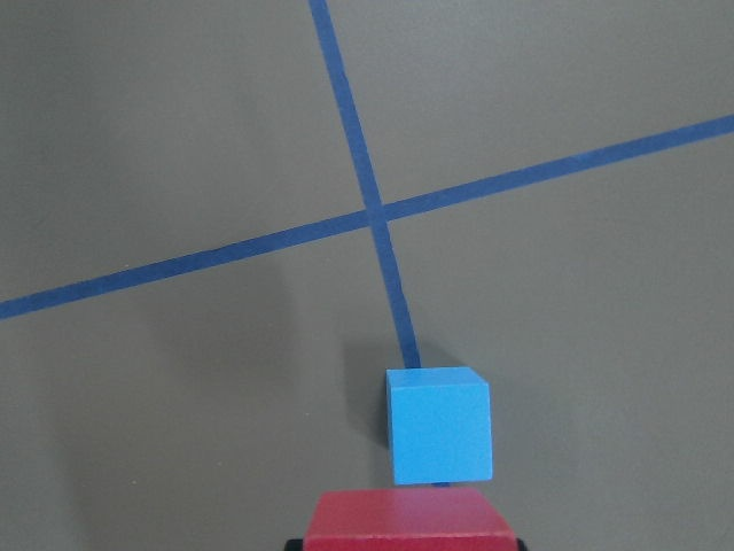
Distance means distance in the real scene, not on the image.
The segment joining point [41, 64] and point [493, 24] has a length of 10 inches.
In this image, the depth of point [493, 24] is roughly 12 inches.
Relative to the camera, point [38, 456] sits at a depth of 12 inches.
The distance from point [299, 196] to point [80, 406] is 7 inches.
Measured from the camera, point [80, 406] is 12 inches away.
